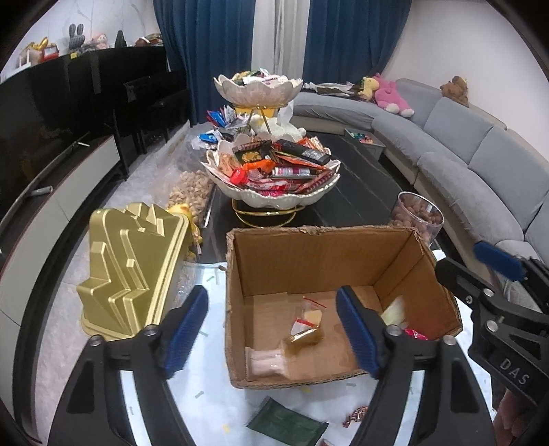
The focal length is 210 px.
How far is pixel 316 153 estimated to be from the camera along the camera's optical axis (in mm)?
422

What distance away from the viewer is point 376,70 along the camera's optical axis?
1.744m

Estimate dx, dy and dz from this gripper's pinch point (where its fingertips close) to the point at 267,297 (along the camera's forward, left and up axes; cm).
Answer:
(18.2, 0.7, -6.4)

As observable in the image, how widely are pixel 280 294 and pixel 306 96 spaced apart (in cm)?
176.4

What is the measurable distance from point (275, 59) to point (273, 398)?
8.419ft

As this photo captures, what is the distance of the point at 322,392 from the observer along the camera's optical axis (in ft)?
0.726

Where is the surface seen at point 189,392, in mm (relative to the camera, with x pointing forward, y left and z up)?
(210, 113, -217)

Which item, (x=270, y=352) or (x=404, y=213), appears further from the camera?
(x=404, y=213)

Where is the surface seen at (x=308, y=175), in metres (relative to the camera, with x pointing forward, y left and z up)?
(0.374, -0.067, 0.106)

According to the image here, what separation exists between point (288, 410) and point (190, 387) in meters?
0.135

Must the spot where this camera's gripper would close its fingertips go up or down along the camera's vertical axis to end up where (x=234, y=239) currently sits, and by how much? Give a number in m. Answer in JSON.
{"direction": "up", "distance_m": 0.028}

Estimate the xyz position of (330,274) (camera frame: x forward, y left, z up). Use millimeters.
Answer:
(286, -83, -58)

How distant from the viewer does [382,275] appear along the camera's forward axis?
30.3cm

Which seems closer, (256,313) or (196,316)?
(196,316)

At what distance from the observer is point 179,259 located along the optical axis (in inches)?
10.08

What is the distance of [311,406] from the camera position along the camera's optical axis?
208mm

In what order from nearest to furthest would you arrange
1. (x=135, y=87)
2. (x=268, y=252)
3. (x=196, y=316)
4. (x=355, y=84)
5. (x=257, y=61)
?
(x=196, y=316), (x=268, y=252), (x=135, y=87), (x=257, y=61), (x=355, y=84)

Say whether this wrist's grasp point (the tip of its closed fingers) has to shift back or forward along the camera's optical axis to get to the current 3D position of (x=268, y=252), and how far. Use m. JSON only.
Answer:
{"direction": "forward", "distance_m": 0.108}

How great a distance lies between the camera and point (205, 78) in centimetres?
178.1

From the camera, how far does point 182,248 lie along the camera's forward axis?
0.872ft

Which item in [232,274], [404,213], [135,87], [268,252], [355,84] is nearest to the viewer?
[232,274]

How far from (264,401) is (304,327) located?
12.0 cm

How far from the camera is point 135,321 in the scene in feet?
0.558

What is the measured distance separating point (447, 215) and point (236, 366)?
119.2 cm

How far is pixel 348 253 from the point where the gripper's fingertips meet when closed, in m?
0.156

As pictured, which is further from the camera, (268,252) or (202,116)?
(202,116)

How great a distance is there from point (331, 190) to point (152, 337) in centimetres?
54.5
